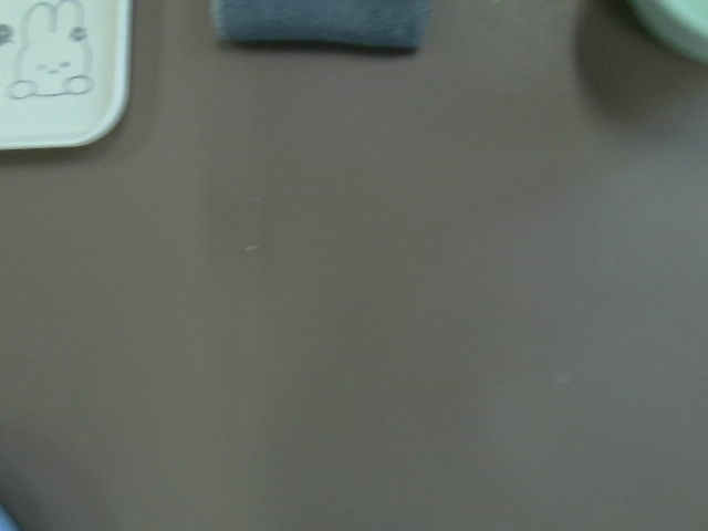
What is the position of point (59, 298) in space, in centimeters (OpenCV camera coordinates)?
(-18.6, 2.2, 32.1)

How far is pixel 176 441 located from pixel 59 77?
0.23m

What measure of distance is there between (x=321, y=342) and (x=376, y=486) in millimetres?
86

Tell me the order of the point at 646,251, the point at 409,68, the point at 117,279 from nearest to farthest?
1. the point at 646,251
2. the point at 409,68
3. the point at 117,279

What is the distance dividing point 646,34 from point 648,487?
239 mm

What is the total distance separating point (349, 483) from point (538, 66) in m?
0.26

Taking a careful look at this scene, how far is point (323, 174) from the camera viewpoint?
0.976 feet

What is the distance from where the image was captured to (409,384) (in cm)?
28.6

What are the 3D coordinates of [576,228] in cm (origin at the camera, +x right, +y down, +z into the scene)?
(11.9, -1.9, 27.6)

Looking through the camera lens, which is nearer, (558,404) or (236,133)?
(558,404)

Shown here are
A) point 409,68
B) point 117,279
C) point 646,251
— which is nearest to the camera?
point 646,251

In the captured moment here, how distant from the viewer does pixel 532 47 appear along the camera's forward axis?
0.28 meters

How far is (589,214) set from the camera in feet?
0.90

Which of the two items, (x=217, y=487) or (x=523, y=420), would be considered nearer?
(x=523, y=420)

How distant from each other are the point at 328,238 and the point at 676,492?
0.749ft

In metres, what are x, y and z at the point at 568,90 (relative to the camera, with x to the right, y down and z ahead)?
(0.116, -0.095, 0.279)

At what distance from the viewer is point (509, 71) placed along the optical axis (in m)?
0.28

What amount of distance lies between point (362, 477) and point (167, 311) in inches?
5.92

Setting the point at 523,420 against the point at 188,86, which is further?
the point at 188,86

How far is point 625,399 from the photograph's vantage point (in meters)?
0.27

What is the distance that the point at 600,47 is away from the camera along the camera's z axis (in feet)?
0.91

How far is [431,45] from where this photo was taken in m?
0.29

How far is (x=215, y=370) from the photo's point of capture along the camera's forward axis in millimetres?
304
